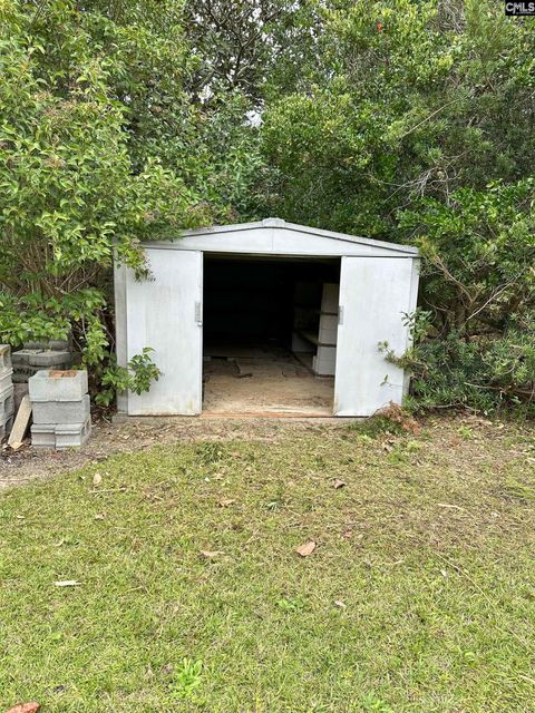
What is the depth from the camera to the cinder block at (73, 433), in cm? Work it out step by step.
Opposite edges: (54, 439), (91, 430)
Actual size across the view ~ 31.0 cm
Size in the image = sqrt((91 - 54)**2 + (439 - 430)**2) = 38 px
Focal length ~ 470 px
Depth = focal length * actual size / size in the image = 470 * 31.0 / 38 = 383.4 cm
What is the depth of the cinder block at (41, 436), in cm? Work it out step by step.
Opposite edges: (30, 436), (55, 437)
Actual size across the view ~ 20.5 cm
Size in the image = sqrt((55 - 30)**2 + (437 - 436)**2) = 25 px
Depth = focal length * actual size / size in the image = 470 * 20.5 / 25 = 385.4 cm
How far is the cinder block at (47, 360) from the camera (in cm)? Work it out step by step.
Opposite edges: (28, 359), (71, 359)
Actual size across the view ~ 40.3 cm
Size in the image = 71 - 28 = 43 px
Depth = focal length * actual size / size in the image = 470 * 40.3 / 43 = 440.5 cm
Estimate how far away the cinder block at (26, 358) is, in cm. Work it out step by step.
Opposite edges: (12, 353), (40, 354)
Actual size across the view ~ 27.6 cm
Size in the image = sqrt((40 - 12)**2 + (354 - 353)**2) = 28 px
Depth = focal length * actual size / size in the image = 470 * 27.6 / 28 = 463.3 cm
